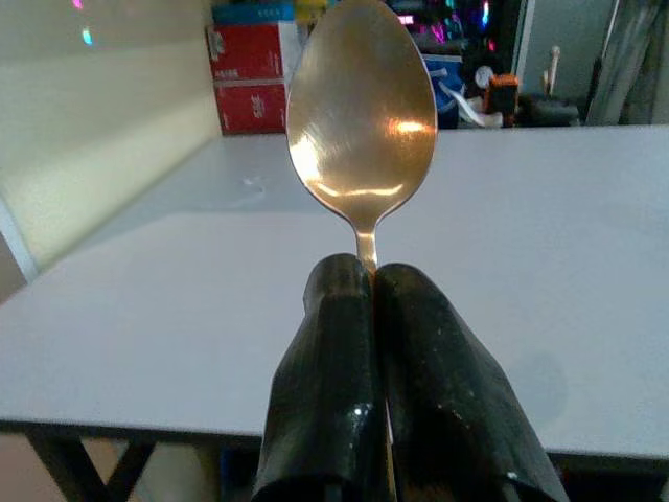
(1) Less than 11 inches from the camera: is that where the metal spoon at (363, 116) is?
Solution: Yep.
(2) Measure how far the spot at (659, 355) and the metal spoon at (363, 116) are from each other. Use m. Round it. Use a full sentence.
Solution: Going straight from the spot at (659, 355) to the metal spoon at (363, 116) covers 0.27 metres.
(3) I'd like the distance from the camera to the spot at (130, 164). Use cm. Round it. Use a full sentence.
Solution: The estimated depth of the spot at (130, 164) from the camera is 57 centimetres.
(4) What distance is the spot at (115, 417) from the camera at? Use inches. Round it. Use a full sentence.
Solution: The estimated depth of the spot at (115, 417) from the camera is 10 inches.
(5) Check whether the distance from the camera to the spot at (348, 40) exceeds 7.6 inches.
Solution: Nope.
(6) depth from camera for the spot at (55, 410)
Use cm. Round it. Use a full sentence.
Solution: The camera sees the spot at (55, 410) at a depth of 26 centimetres.
